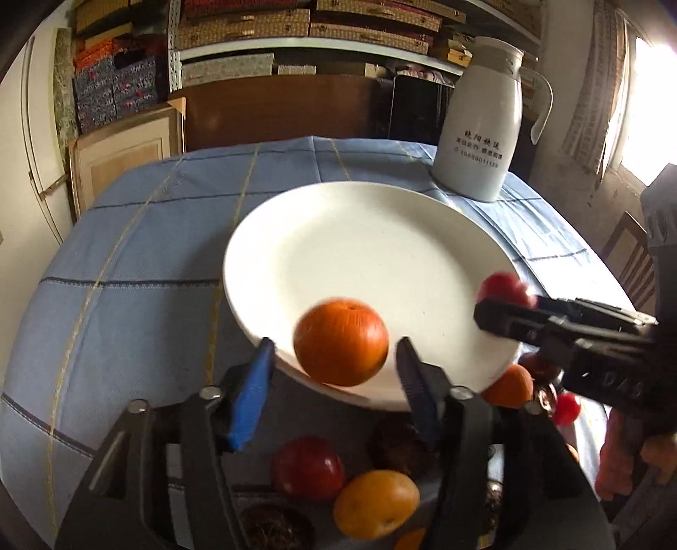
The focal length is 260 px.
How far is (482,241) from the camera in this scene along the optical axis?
243 mm

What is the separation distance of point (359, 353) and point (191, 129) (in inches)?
44.90

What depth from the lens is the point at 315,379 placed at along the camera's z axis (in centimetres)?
11.7

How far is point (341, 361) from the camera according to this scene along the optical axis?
10.4cm

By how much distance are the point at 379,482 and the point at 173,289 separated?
21.6 cm

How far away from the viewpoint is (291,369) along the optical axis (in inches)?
4.95

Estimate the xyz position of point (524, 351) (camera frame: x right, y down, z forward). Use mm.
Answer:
(171, 66, 181)

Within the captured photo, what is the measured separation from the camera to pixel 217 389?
2.96 inches

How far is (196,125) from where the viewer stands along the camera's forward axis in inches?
32.46

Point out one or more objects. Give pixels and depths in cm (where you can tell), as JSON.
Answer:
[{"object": "blue checked cloth", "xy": [126, 236], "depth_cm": 24.7}, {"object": "red apple", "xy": [307, 468], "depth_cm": 9.4}, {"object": "small red fruit", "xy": [568, 408]}, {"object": "white jug", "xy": [482, 126], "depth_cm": 30.9}, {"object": "orange", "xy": [340, 342], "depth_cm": 10.4}, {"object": "white plate", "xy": [253, 236], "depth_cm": 21.8}]

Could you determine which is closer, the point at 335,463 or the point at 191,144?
the point at 335,463

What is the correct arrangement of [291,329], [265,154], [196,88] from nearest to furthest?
1. [291,329]
2. [265,154]
3. [196,88]

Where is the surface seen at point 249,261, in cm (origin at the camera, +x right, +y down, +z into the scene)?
(-6.8, -1.3, 20.1)

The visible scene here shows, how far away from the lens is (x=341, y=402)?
152mm

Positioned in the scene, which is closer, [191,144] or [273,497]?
[273,497]

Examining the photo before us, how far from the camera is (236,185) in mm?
344

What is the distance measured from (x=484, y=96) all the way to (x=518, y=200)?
23.3 centimetres

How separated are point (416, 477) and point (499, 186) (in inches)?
18.00
